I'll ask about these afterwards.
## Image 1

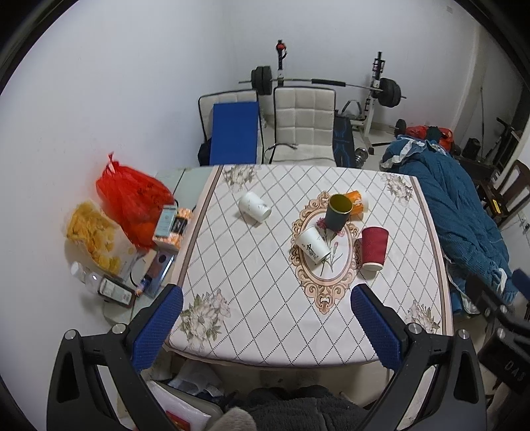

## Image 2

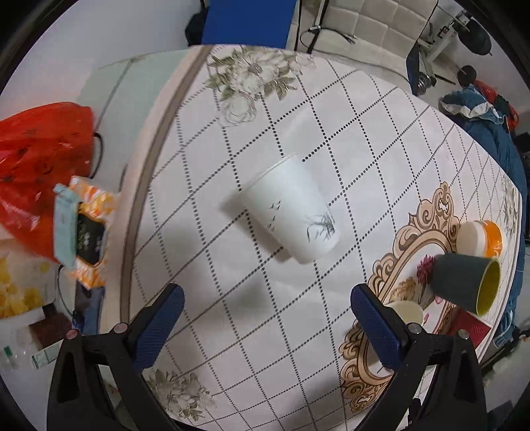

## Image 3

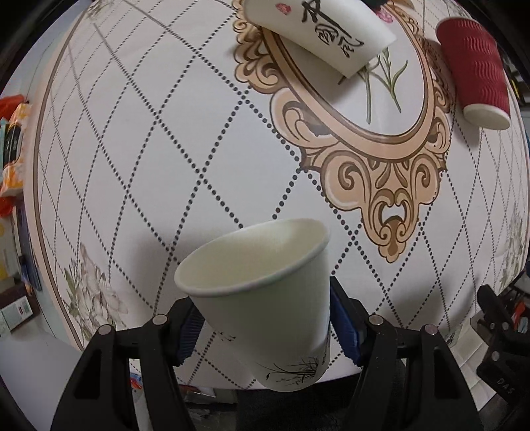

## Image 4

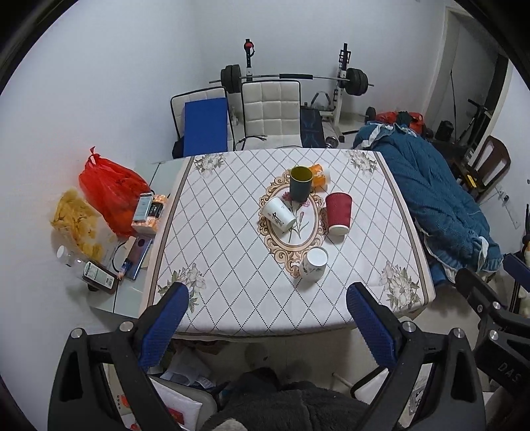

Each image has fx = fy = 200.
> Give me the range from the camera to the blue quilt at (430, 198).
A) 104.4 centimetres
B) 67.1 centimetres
A
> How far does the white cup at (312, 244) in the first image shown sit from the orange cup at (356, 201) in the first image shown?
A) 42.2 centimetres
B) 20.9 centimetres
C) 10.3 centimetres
B
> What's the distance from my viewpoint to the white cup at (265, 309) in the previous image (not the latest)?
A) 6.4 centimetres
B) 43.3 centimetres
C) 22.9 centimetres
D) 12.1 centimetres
A
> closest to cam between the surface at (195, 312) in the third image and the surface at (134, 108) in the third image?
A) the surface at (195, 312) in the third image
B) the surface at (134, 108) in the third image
A
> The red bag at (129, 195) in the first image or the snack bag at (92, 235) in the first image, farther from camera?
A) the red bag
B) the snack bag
A
